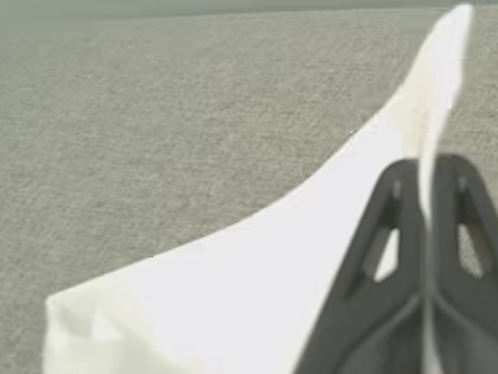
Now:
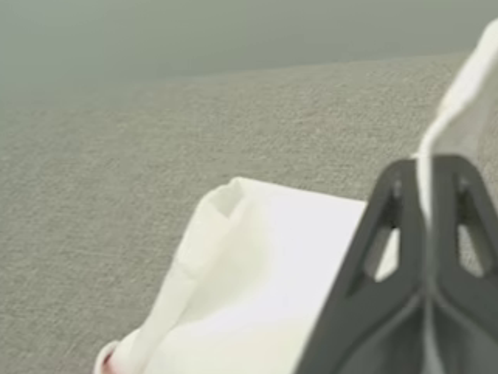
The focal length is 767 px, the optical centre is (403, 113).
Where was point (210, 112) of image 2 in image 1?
[104, 88]
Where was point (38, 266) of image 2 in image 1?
out of view
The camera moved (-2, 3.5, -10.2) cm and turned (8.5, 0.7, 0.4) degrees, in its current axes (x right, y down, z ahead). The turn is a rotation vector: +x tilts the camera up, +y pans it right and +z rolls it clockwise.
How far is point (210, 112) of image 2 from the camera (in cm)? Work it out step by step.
Match in image 1: (104, 88)
Lens distortion: small
Without the rotation = (104, 88) rotated by (-8.5, -0.7, -0.4) degrees = (91, 205)
Disparity in x = 91 - 210 = -119 px
Pixels from centre = 91 - 403 = -312 px
Depth = (focal length · move right - pixels from centre · move ahead) / disparity = (767 · (-2) - (-312) · (-10.2)) / (-119) = (-1534 - 3182.4) / (-119) = -4716.4 / (-119) = 39.6 cm
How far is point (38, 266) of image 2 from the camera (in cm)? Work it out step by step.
Match in image 1: out of view, so can't triangulate
Estimated depth ≈ 33.2 cm
